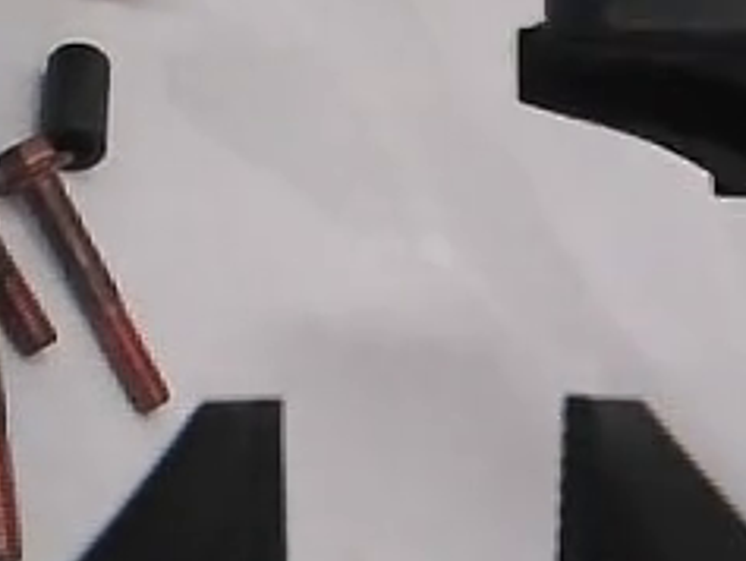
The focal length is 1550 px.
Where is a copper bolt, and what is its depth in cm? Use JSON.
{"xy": [33, 168], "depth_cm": 38.2}
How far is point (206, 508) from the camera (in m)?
0.10
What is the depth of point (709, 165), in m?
0.35
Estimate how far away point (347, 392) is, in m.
0.47
